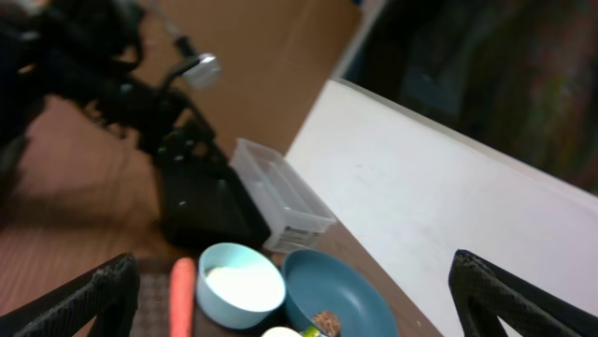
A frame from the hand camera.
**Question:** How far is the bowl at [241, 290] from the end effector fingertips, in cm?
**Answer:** 35.8 centimetres

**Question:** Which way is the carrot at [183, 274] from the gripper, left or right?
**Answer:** Left

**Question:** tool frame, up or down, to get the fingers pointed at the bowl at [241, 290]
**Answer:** Down

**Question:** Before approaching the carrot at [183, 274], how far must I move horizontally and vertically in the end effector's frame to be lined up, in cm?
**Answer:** Left: 13.8 centimetres, then down: 20.0 centimetres

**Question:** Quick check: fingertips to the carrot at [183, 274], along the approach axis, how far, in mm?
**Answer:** 207 millimetres

